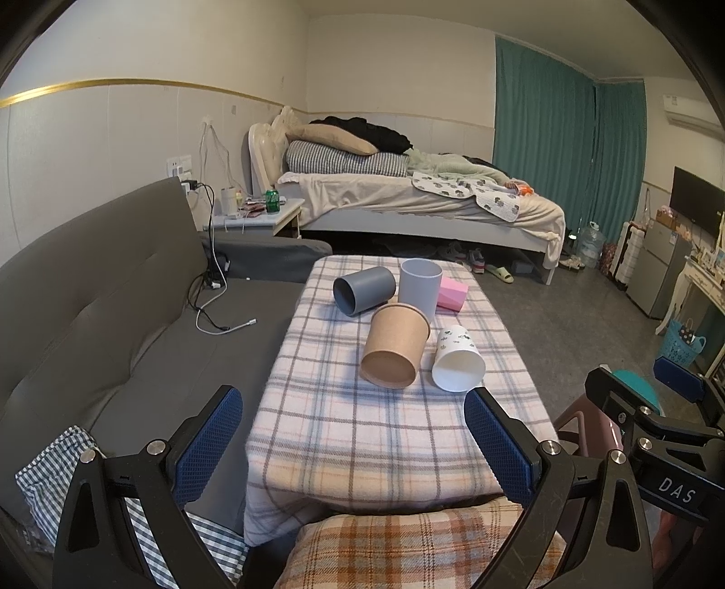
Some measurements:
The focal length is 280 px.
Quick one: depth of the white printed cup @ (457, 360)?
A: 34 centimetres B: 58 centimetres
A
Relative to the camera, is the grey sofa @ (113, 308) nearer than the light grey cup @ (419, 285)?
A: No B: Yes
A
Distance of the dark grey cup @ (362, 290) from the lens?
A: 94 centimetres B: 12 centimetres C: 24 centimetres D: 48 centimetres
D
Can you tell how far the brown paper cup @ (395, 345) is from the camera?
A: 33 centimetres B: 18 centimetres
A
